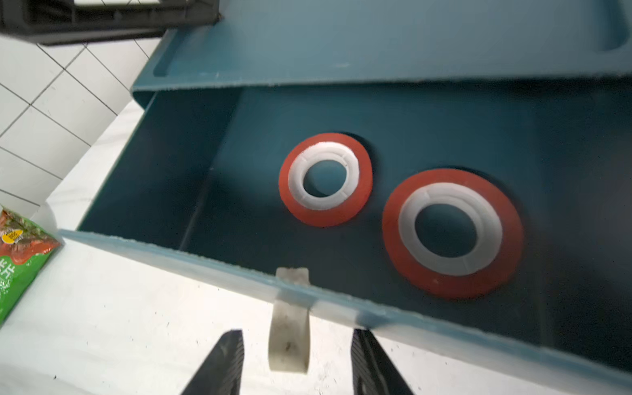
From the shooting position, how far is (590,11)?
9.1 cm

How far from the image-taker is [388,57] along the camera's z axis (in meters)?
0.095

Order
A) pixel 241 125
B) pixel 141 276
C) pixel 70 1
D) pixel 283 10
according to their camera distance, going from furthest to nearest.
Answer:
pixel 141 276, pixel 241 125, pixel 283 10, pixel 70 1

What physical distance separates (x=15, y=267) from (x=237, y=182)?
441mm

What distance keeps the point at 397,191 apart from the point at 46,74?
24.81 inches

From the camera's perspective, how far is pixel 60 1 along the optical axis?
89mm

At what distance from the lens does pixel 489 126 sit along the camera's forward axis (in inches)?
5.54

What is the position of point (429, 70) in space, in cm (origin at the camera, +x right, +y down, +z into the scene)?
(3.6, -3.8, 8.9)

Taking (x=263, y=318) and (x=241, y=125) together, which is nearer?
(x=241, y=125)

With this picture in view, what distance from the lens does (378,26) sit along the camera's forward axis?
107 mm

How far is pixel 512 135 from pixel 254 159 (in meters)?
0.140

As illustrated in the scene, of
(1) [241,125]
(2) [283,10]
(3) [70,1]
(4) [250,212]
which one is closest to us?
(3) [70,1]

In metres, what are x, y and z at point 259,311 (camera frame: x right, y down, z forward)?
(-0.061, 0.114, 0.290)

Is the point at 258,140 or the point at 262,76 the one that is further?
the point at 258,140

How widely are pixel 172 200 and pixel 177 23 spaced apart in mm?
86

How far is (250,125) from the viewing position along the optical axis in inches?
7.34

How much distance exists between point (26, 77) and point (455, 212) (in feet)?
2.152

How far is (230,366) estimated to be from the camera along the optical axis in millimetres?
78

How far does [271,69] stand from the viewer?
10.5 cm

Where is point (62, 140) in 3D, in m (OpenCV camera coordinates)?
(-0.487, -0.103, 0.485)

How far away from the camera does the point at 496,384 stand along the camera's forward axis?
0.741ft

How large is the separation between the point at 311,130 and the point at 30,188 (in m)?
0.605

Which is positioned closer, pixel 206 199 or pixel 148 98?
pixel 148 98
